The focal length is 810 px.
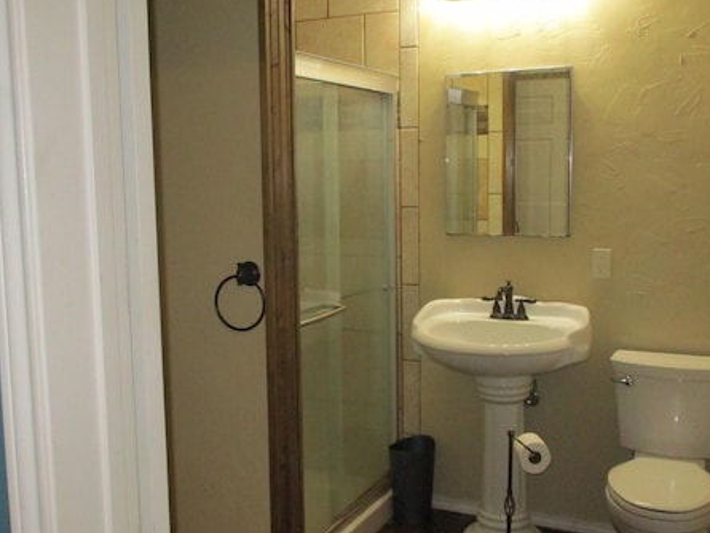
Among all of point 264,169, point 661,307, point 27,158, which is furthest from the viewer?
point 661,307

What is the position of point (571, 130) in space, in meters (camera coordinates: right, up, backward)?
(0.81, 0.51, -3.06)

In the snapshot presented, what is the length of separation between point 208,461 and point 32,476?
1389 millimetres

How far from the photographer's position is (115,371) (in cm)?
107

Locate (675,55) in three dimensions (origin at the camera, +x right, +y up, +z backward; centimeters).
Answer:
(112, 74, -288)

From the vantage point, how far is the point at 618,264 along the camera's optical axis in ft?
9.95

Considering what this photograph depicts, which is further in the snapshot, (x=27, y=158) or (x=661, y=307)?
(x=661, y=307)

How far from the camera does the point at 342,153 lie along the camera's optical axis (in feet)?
10.1

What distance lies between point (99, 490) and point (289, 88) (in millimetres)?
1389

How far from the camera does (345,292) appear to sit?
313cm

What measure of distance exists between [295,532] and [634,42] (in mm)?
2039

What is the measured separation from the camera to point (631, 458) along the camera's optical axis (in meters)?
3.07

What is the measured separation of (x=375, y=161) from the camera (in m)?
3.30

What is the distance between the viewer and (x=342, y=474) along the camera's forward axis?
121 inches

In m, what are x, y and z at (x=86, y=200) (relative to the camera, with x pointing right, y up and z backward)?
(-0.34, 0.08, -1.01)

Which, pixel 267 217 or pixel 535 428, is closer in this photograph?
pixel 267 217

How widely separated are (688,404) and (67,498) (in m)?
2.30

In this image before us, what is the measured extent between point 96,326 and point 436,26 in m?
2.49

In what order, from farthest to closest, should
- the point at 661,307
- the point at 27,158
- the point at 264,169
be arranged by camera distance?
the point at 661,307 → the point at 264,169 → the point at 27,158

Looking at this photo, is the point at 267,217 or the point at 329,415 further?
the point at 329,415

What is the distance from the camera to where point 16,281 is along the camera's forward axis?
0.95 metres

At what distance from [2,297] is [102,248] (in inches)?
5.6

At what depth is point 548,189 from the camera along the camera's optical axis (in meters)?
3.11
